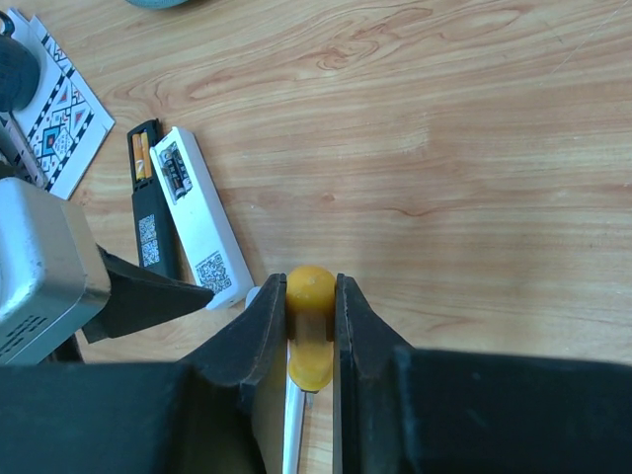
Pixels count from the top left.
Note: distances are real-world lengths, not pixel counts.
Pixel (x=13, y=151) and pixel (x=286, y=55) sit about 0.379 meters from each other.
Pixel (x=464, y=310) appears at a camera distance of 0.239 meters.
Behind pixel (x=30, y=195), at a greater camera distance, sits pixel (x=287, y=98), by 0.195 meters.
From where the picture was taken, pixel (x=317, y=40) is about 0.304 meters away.
